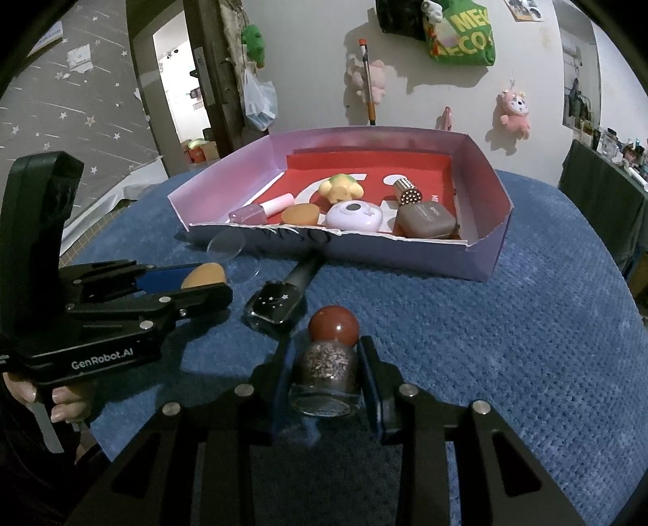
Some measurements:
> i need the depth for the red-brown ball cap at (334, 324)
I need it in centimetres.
11.6
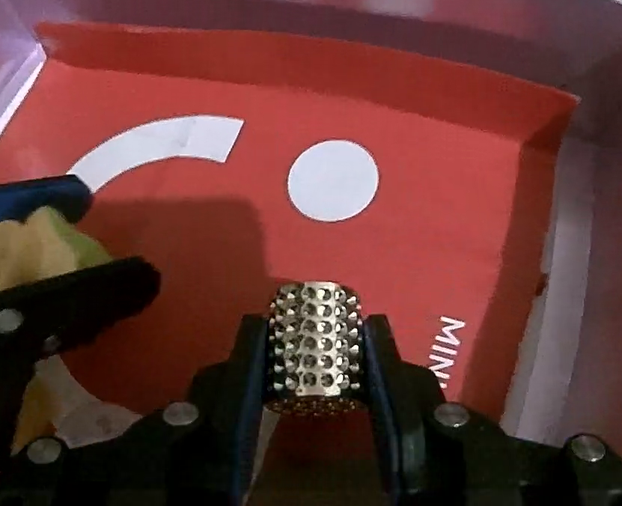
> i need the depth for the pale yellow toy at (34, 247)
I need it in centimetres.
11.3
